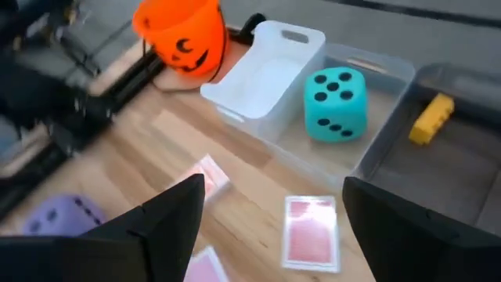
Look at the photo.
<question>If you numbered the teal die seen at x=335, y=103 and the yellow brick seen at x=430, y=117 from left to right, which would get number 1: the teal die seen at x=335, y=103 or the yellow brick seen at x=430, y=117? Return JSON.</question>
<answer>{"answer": "the teal die"}</answer>
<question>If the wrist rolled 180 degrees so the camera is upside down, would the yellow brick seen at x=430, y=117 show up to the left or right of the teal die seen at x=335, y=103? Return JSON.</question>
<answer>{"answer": "left"}</answer>
